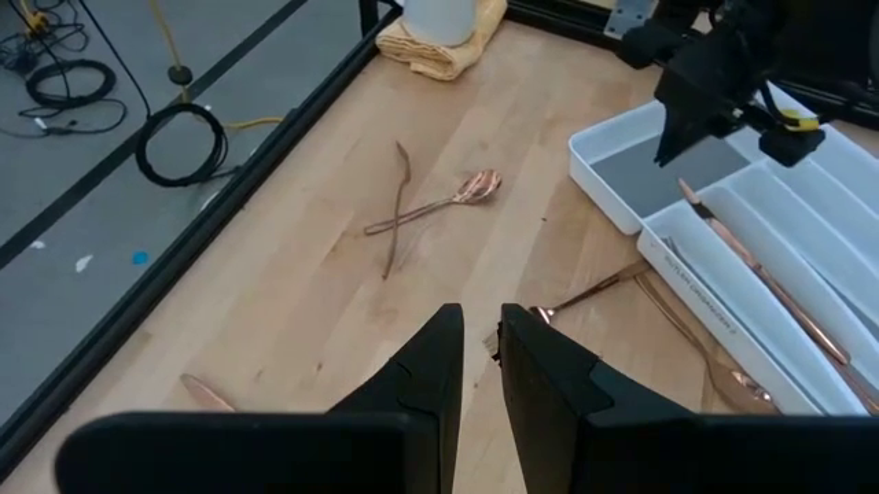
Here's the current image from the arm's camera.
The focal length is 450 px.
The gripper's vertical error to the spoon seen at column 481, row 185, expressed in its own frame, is 0.045 m down.
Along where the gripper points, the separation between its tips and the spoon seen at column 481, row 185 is 0.391 m.
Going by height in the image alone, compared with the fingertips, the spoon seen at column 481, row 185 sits higher.
